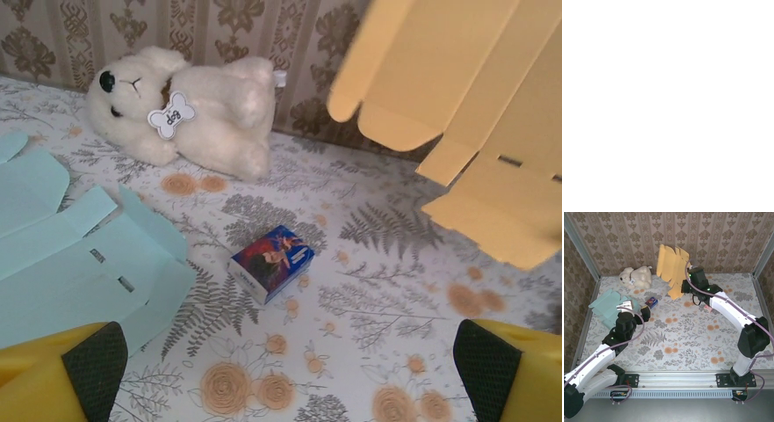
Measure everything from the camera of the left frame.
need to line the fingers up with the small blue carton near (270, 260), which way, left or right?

Confirmed: left.

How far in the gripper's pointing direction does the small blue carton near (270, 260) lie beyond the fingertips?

Still 211 mm.

